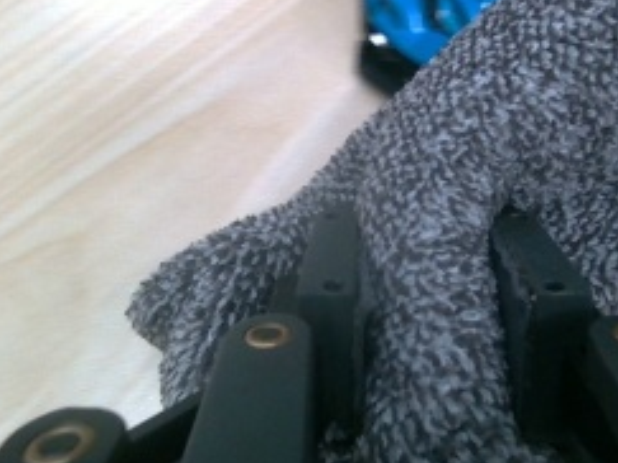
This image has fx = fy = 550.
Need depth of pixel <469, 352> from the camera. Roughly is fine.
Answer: Roughly 74 millimeters.
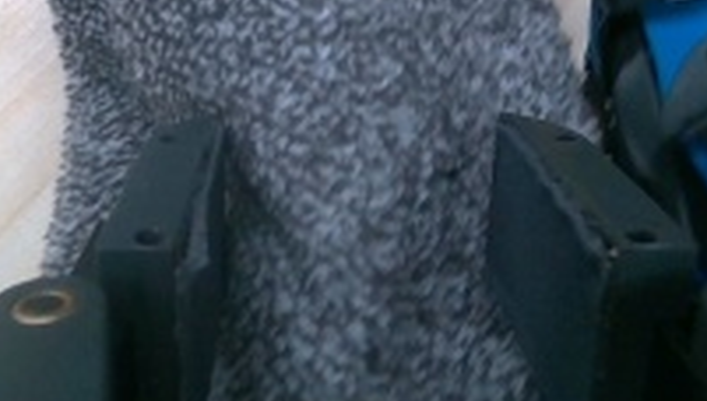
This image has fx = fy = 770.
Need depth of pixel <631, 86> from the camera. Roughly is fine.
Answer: Roughly 103 millimeters.
